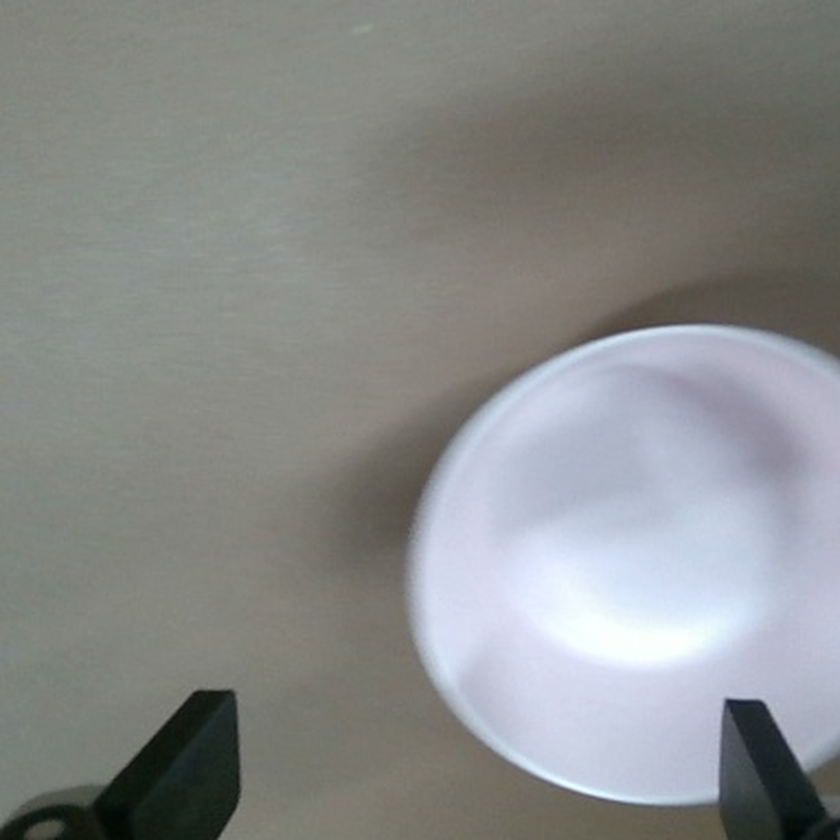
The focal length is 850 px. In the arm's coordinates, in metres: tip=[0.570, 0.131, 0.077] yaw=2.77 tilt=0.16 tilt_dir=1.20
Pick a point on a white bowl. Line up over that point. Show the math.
White bowl: at (689, 516)
Going straight down, the gripper lands at: (492, 624)
Offset right in the image ≈ 0.052 m
Offset up in the image ≈ 0.023 m
Image right, in the arm's axes = (cos(yaw), sin(yaw)) = (cos(2.77), sin(2.77)) = (-0.932, 0.363)
Image up, in the arm's axes = (-sin(yaw), cos(yaw)) = (-0.363, -0.932)
Move = offset right × image right + offset up × image up = 0.052 × (-0.932, 0.363) + 0.023 × (-0.363, -0.932) = (-0.057, -0.003) m
Target = tip + move = (0.570, 0.131) + (-0.057, -0.003) = (0.513, 0.128) m
Distance to move = √((-0.057)² + (-0.003)²) = 0.057 m
Lined up before moving (within 0.02 m)? 0.057 ≥ 0.02, so no
